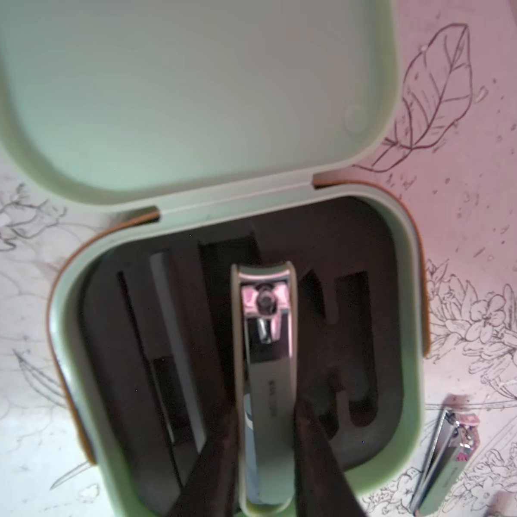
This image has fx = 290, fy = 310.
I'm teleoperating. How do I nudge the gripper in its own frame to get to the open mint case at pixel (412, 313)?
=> 49 millimeters right / 27 millimeters up / 17 millimeters forward
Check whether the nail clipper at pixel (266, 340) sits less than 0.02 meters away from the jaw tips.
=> no
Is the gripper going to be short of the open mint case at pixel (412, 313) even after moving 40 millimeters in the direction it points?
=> no
